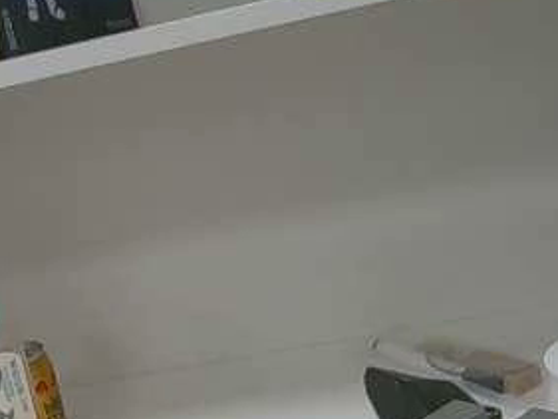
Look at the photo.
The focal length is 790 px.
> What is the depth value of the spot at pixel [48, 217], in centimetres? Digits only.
76.7
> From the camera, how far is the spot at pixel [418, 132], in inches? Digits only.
30.4
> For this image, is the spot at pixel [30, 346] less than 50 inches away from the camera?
Yes.
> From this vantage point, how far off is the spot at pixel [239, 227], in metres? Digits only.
0.782
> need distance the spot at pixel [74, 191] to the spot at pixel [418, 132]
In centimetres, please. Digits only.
33.8
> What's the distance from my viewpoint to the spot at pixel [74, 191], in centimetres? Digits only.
76.4
